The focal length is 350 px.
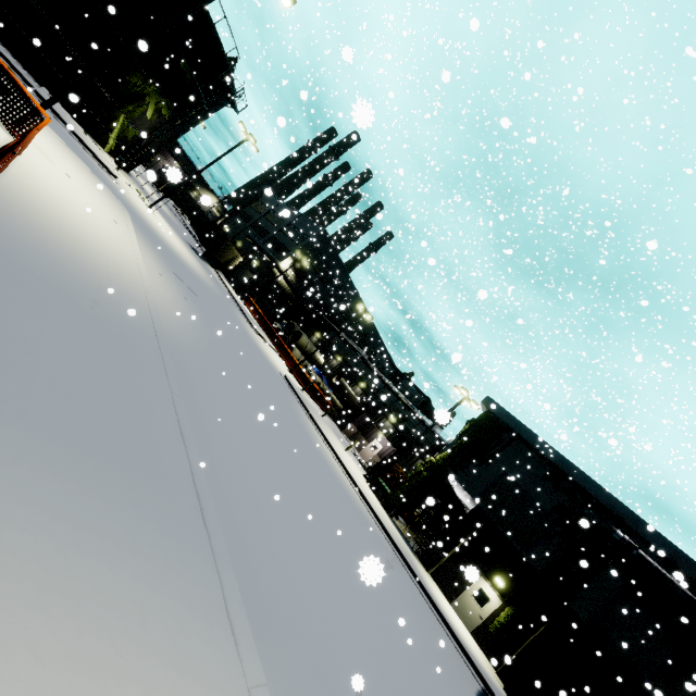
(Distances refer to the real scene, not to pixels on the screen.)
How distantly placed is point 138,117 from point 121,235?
70.1ft

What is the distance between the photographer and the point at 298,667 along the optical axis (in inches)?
197

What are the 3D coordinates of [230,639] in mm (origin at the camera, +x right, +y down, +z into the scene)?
(-1306, 3232, 3852)

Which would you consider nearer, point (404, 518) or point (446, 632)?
point (446, 632)

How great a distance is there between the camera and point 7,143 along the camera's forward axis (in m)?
8.87

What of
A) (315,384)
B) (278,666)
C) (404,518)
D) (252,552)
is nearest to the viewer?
(278,666)

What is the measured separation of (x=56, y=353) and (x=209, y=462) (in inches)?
133

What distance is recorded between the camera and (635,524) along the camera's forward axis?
17781 millimetres

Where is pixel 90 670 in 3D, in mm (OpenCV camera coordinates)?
(-1864, 2336, 2521)

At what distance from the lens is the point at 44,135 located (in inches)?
511

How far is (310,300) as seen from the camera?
53.0 m

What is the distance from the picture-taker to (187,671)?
3.17 meters

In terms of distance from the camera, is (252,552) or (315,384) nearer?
(252,552)

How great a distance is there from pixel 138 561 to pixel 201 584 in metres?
0.91

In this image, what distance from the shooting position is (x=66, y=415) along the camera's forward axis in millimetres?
4055

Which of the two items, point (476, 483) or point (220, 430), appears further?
point (476, 483)

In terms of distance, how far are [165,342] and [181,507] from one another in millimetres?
5163

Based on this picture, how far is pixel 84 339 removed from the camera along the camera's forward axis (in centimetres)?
554

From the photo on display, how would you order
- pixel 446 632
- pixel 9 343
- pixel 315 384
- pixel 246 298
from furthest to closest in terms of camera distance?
pixel 246 298 → pixel 315 384 → pixel 446 632 → pixel 9 343

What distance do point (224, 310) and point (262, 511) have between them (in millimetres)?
20363

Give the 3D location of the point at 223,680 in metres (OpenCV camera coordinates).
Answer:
(-1.22, 3.26, 3.42)

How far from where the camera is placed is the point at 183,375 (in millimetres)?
9086

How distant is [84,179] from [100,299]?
33.1ft
